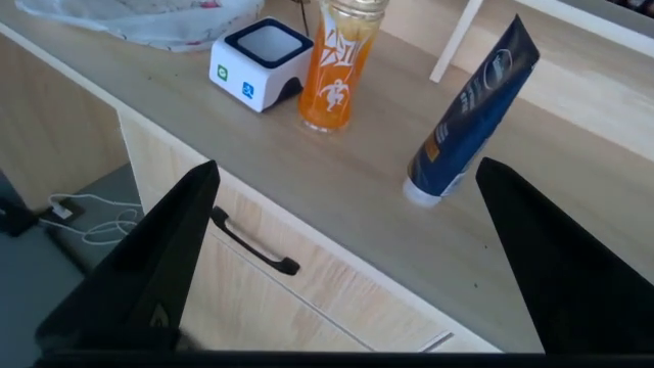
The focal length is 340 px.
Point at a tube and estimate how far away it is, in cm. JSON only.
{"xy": [472, 118], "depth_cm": 29.1}
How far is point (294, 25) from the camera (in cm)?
63.0
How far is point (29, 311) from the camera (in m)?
1.110
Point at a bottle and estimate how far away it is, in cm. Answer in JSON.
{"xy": [342, 61], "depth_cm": 35.3}
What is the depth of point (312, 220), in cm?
34.4
